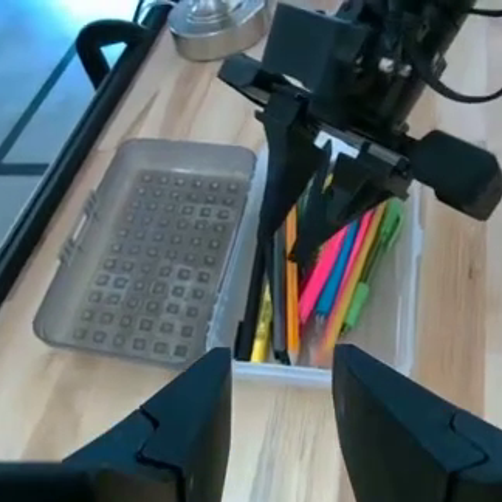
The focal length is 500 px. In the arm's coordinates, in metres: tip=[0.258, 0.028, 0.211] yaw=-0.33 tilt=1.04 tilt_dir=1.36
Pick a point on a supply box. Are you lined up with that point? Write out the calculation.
Supply box: pixel (406, 295)
Where the gripper would land if lowered straight down: below the picture
Gap right in the picture ≈ 0.068 m
Gap up in the picture ≈ 0.167 m
Picture right, in the arm's axes = (cos(yaw), sin(yaw)) = (cos(-0.33), sin(-0.33)) = (0.946, -0.324)
Picture up, in the arm's axes = (-sin(yaw), cos(yaw)) = (0.324, 0.946)
Move = gap right × picture right + gap up × picture up = 0.068 × (0.946, -0.324) + 0.167 × (0.324, 0.946) = (0.118, 0.136) m
Goal = tip + move = (0.258, 0.028) + (0.118, 0.136) = (0.376, 0.164) m
Distance to move = √(0.118² + 0.136²) = 0.180 m
Lined up (within 0.02 m)? 0.180 ≥ 0.02, so no
